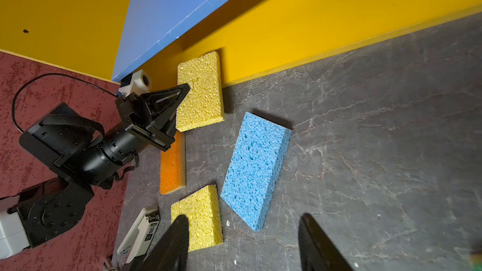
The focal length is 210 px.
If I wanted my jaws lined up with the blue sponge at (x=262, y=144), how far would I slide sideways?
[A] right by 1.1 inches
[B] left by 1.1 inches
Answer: A
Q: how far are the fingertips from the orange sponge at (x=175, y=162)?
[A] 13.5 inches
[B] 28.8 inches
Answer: A
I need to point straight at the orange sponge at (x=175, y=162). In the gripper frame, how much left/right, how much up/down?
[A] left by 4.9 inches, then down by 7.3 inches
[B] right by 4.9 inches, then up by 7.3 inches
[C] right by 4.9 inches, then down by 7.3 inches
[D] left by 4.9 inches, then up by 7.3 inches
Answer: A
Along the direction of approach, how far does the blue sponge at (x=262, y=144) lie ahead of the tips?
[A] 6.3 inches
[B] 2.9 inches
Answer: A
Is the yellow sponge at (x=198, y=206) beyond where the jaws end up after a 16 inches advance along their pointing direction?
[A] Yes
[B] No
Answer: B
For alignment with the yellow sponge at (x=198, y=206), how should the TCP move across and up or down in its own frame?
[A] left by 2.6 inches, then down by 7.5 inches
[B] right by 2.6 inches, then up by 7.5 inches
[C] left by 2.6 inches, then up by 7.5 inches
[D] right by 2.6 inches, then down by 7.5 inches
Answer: A
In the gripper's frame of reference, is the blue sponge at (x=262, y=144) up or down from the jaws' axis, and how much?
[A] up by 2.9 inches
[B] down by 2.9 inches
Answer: B
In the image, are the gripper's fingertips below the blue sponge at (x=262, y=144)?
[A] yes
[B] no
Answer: A
